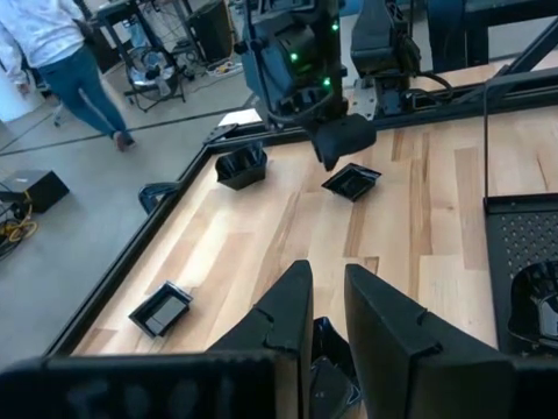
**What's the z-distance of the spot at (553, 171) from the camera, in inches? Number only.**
16.7

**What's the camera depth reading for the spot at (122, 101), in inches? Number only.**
176.7

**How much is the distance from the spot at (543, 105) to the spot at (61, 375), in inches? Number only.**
25.8

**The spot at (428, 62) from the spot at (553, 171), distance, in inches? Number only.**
21.8

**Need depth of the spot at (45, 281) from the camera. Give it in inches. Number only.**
88.8

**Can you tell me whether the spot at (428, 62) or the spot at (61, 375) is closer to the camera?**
spot at (61, 375)

